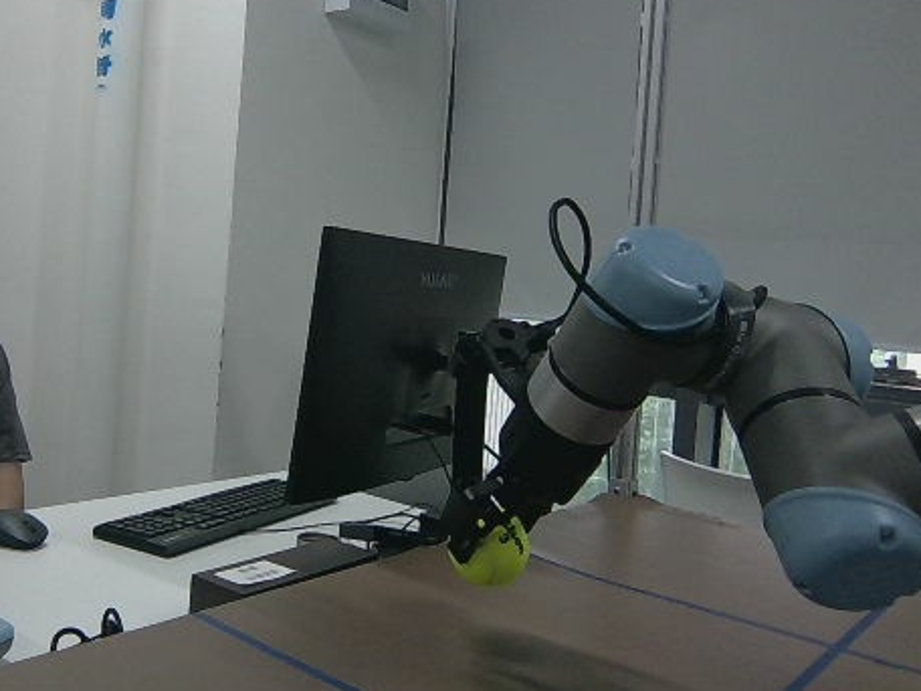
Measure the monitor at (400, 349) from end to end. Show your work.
True size: about 31.6 cm
Edge pixels: (382, 485), (416, 241)
Apparent size = sqrt((416 - 382)^2 + (485 - 241)^2) = 246 px
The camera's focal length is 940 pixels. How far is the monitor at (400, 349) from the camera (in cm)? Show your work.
Distance from the camera = focal length * true size / apparent size = 940 * 31.6 / 246 = 120.7 cm
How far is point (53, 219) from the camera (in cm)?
258.3
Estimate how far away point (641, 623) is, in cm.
84.5
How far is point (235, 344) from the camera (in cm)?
244.9
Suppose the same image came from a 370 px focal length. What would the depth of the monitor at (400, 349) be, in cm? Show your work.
Distance from the camera = focal length * true size / apparent size = 370 * 31.6 / 246 = 47.5 cm
